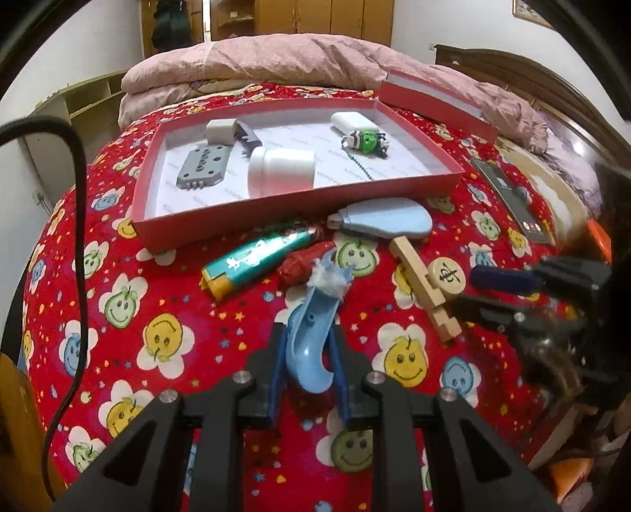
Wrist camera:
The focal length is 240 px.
Q: Given the white case @ (353,122) and the blue oval case @ (385,223), return the one closer to the camera.
A: the blue oval case
Q: From this vantage point, how far off is the red shallow box @ (245,215)?
A: 14.4 cm
Q: Depth estimate for the lighter @ (252,262), please.
A: 13.7 cm
Q: As seen in the photo, which lies farther from the camera: the green figure keychain @ (369,142) or the white jar @ (282,171)?
A: the green figure keychain
Q: distance the spot at (458,104) and the spot at (385,100)
A: 23.8 cm
Q: Can you tell how far the box lid @ (434,102) is from the camera?
A: 35.1 cm
